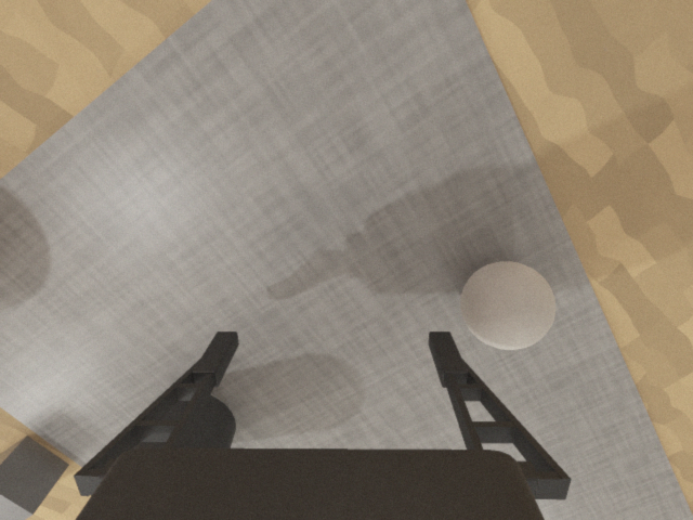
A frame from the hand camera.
How far is the ball at pixel (508,306) to the cube at pixel (27,478)? A rough figure will do. Write numbers in words.
Two hundred ninety-nine millimetres.

How far is the point at (430,406) to the point at (107,315)? A rough figure will do. Write numbers in words.
One hundred ninety-seven millimetres.

How far is the point at (67,11) to the point at (87,24)? A rough figure will do. Write numbers in words.
Eight millimetres.

How far is the point at (683,1) to the point at (128,392)? A rough figure will do. Write numbers in words.
Three hundred thirty-nine millimetres.

what depth is the cube at pixel (27,478) at
A rough figure will do. Write numbers in words.
Two hundred thirty-six millimetres.

How far off is the point at (87,24) from whoever took this picture? A rough figure will do. Write numbers in words.
One hundred fifty-eight millimetres.

